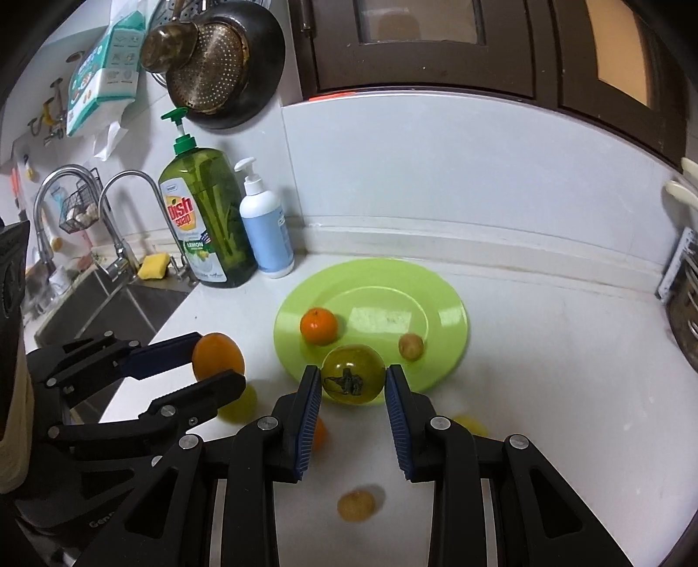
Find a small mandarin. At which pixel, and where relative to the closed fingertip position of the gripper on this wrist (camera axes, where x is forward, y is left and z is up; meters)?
[319, 325], offset (0.149, 0.036, 0.010)

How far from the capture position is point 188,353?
14.0 centimetres

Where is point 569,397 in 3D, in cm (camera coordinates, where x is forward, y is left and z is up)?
(20.4, -23.2, -10.4)

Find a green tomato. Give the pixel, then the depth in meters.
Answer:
[352,377], 0.110 meters

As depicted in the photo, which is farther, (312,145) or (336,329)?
(312,145)

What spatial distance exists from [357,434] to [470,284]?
252mm

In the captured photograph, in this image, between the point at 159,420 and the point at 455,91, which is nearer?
the point at 159,420

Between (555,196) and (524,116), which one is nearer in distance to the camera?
(524,116)

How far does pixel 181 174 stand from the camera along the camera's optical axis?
0.273 meters

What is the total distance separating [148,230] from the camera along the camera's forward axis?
0.549 meters

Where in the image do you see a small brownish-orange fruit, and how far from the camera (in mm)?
[357,505], 153 mm

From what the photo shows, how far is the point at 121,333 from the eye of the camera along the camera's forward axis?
1.226 feet

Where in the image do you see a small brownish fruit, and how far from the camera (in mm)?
[410, 346], 255 mm

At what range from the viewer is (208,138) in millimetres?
353

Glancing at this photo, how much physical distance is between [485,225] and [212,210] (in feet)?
1.276

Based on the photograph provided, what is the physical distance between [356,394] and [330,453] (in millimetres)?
137

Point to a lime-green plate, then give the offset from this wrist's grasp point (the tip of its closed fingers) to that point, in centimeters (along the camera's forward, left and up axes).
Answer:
(393, 279), offset (22.7, -5.3, 6.3)

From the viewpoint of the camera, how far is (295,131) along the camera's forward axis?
326mm

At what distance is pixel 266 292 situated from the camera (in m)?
0.386

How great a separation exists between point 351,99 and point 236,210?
229mm

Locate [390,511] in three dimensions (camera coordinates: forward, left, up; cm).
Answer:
(16.3, -3.0, -16.8)

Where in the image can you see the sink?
[109,305]

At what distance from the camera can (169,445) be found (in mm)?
76
